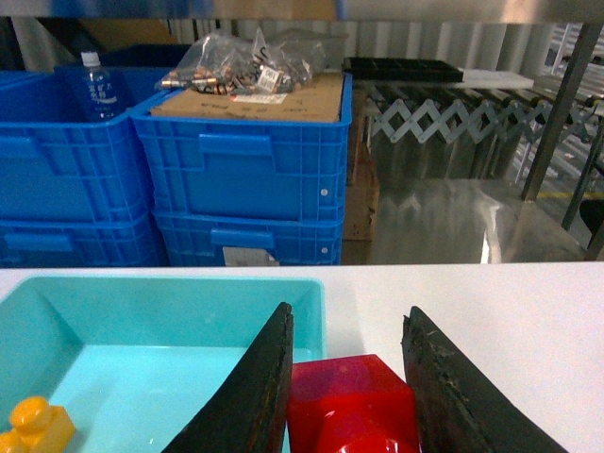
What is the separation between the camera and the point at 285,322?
0.087 m

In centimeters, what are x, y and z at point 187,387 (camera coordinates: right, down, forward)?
(-12.5, 15.9, 39.6)

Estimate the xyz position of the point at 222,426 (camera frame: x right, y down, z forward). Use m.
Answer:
(-0.014, 0.032, 0.063)

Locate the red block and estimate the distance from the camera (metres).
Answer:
(354, 411), 0.084 metres

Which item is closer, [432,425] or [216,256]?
[432,425]

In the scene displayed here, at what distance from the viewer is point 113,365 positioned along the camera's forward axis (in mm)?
416

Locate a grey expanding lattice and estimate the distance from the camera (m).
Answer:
(453, 117), 1.441 m

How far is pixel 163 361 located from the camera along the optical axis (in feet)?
1.382

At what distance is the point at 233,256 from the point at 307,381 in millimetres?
563

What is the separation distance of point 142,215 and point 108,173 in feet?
0.283

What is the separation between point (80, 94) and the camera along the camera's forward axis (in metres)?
0.864

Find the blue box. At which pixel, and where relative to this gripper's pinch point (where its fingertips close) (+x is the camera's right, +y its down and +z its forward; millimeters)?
(316, 312), offset (0, 54, 277)

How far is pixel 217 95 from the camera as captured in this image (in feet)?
2.277

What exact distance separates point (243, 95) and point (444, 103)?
976 mm

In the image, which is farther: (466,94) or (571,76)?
(466,94)

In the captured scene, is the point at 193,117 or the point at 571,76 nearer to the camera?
the point at 193,117

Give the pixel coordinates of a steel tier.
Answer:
(444, 217)

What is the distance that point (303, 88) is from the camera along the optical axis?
2.471ft

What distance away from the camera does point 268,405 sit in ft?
0.232

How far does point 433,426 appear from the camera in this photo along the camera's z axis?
0.078 m

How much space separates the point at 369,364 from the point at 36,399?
337mm
